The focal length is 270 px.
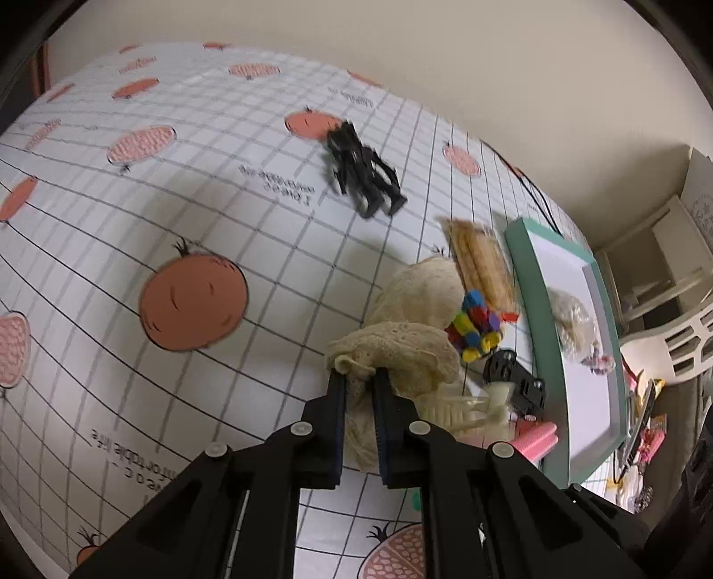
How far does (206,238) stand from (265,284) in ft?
0.17

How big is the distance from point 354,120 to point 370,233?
0.17 meters

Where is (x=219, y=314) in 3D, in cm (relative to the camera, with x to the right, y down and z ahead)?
(-7.7, 0.5, 14.3)

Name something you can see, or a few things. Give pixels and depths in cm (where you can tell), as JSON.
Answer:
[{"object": "biscuit pack", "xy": [483, 262], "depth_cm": 20.3}, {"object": "teal tray", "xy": [539, 320], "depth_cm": 21.9}, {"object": "tabletop", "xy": [133, 199], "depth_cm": 14.4}, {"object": "pink clip", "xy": [536, 441], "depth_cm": 15.9}, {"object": "black robot toy", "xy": [363, 178], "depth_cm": 19.7}, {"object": "clear bag", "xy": [573, 320]}]

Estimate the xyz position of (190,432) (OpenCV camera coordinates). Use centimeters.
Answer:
(-8.7, 6.6, 11.4)

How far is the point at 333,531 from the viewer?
117 mm

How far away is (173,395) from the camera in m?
0.12

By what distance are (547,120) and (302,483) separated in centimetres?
57.3

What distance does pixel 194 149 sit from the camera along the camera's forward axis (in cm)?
17.7

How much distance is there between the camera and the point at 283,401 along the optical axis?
139 mm

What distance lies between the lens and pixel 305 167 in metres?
0.21

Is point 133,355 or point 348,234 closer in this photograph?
point 133,355

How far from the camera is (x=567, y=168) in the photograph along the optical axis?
363 mm

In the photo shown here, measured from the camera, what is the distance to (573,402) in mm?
221

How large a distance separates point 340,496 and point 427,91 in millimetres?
539

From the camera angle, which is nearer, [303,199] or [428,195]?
[303,199]

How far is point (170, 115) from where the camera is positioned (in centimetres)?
18.2

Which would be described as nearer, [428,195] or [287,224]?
[287,224]
